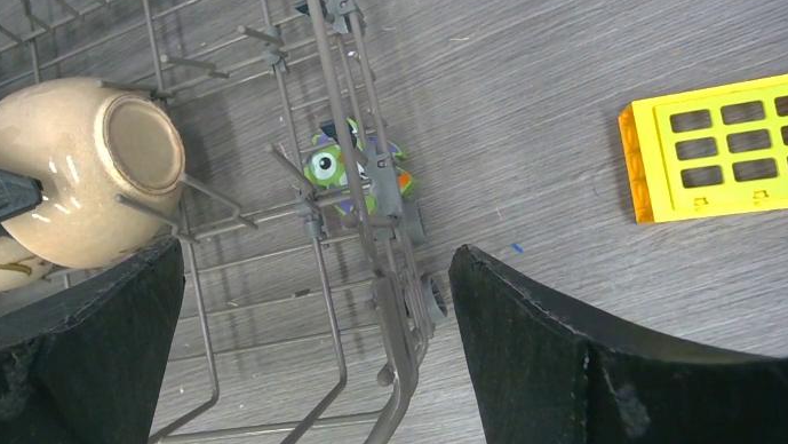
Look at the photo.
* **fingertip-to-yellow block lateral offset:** Right by 197 millimeters.
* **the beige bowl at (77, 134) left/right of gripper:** Left.
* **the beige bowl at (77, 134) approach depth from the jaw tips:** 108 millimeters.
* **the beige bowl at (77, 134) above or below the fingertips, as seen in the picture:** Above.
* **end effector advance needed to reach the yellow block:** 91 millimeters.
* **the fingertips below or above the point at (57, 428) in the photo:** Above.
